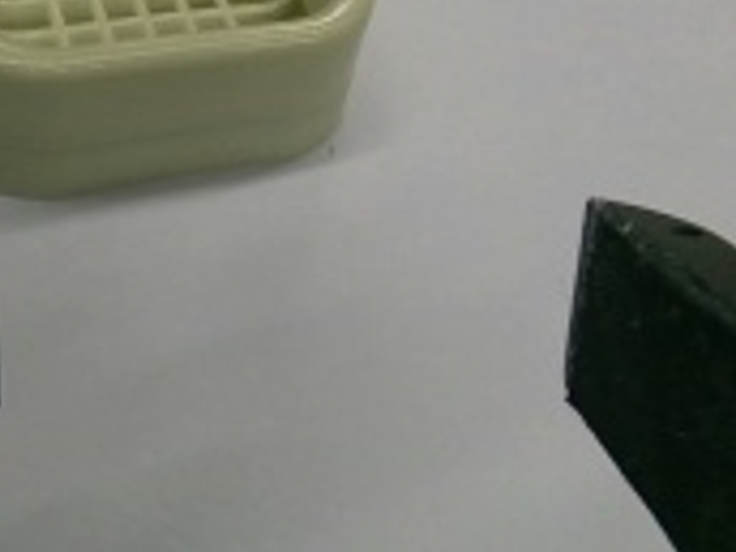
The surface at (x=682, y=228) is at a depth of 10.0 centimetres.
Between the surface at (x=365, y=169) and the surface at (x=74, y=519), the nearer to the camera turns out to be the surface at (x=74, y=519).
The real-world distance between the surface at (x=365, y=169) and the surface at (x=186, y=117) is approximately 4.3 centimetres.
The depth of the surface at (x=579, y=104) is 22.5 centimetres.
In this image, the depth of the surface at (x=498, y=485) is roughly 16.8 centimetres.
The surface at (x=186, y=117) lies at roughly 17.1 centimetres from the camera.
